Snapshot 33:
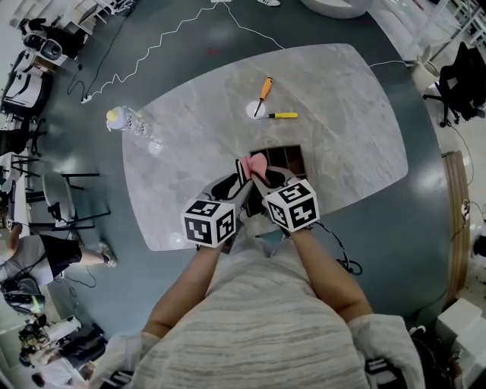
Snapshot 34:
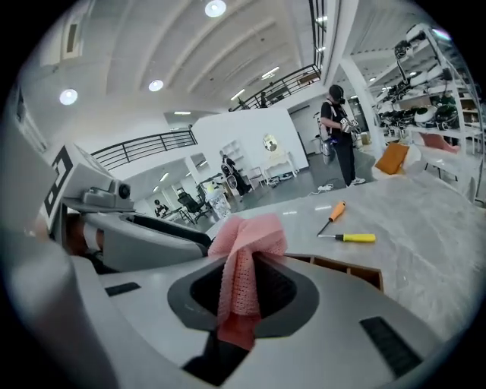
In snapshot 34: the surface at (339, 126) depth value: 1.07 metres
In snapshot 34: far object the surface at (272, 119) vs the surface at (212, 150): The surface at (212, 150)
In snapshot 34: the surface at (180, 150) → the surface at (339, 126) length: 5.14 metres
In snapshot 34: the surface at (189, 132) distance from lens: 4.76 metres
